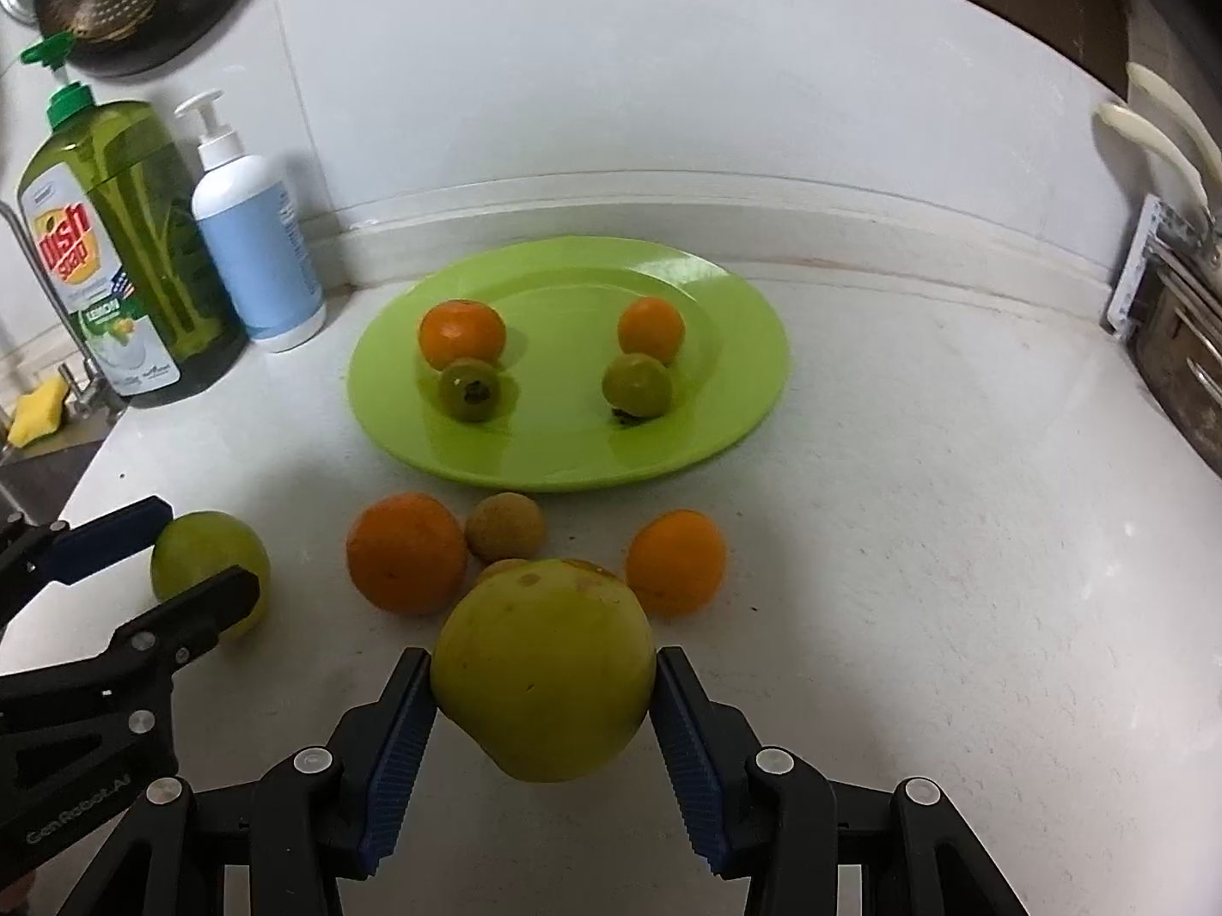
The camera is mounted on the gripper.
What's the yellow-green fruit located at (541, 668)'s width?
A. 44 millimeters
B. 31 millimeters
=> A.
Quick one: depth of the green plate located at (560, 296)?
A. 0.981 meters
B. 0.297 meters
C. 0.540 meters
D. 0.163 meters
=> B.
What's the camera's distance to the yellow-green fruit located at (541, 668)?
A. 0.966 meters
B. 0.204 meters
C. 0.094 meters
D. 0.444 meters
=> C.
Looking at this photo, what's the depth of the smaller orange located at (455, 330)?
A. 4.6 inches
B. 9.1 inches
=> B.
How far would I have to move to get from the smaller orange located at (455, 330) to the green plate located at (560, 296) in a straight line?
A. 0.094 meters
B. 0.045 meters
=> A.
